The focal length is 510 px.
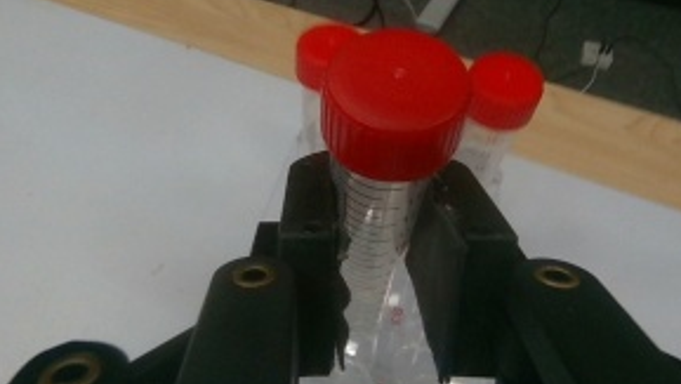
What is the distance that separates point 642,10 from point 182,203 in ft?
5.319

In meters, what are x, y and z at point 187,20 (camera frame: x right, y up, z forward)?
(-0.120, 0.135, 0.392)

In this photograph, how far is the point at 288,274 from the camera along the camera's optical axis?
0.072m

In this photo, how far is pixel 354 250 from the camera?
9.2 centimetres

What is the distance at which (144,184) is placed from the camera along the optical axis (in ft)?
0.883

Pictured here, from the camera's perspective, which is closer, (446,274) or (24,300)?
(446,274)

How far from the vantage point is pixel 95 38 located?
34.2cm

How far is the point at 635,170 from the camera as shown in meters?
0.313

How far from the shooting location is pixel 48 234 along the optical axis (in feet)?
0.819

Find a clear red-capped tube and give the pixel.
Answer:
(394,109)

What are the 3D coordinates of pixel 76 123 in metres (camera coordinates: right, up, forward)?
(-0.156, 0.040, 0.295)

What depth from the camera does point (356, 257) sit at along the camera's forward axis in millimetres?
93

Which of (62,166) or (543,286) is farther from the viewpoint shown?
(62,166)

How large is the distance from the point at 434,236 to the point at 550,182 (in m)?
0.220

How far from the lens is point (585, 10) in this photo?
1.460 m

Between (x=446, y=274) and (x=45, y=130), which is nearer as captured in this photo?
(x=446, y=274)

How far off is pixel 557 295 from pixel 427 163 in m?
0.024

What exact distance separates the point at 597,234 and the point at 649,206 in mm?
39
